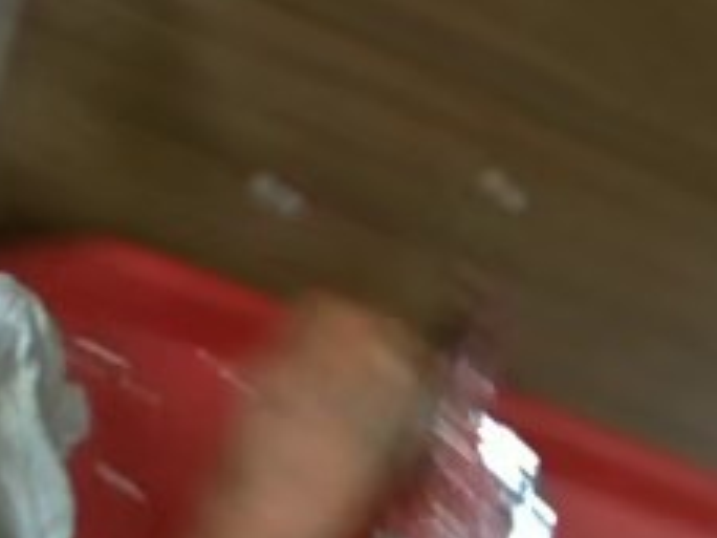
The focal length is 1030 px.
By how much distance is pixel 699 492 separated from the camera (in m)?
0.265

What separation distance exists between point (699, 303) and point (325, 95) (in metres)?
0.120

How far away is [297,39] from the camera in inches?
10.01

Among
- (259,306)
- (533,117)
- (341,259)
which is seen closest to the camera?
(259,306)

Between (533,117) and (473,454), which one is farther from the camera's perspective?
(533,117)

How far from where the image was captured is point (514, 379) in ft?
0.874

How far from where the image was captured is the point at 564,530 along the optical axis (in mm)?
263

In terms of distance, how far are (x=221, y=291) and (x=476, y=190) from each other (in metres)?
0.078

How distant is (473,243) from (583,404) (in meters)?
0.052

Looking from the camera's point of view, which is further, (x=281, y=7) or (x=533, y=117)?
(x=533, y=117)

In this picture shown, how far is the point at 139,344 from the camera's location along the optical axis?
23.1 centimetres

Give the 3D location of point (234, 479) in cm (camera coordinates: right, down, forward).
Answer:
(-2.5, 4.2, 20.4)

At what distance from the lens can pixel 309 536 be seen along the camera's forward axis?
0.205m

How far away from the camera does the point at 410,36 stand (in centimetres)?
26.5

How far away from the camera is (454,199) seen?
265 millimetres

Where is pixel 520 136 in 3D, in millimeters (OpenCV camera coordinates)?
(43, -35, 273)

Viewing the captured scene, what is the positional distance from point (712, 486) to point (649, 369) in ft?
0.113

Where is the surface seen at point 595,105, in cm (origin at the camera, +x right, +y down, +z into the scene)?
(6.4, -4.5, 28.1)

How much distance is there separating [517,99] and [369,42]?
1.70 inches

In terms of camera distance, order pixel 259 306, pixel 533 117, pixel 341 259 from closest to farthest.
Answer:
pixel 259 306 < pixel 341 259 < pixel 533 117

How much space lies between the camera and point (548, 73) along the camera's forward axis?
0.277 metres

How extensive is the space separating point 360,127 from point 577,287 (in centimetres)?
7.3
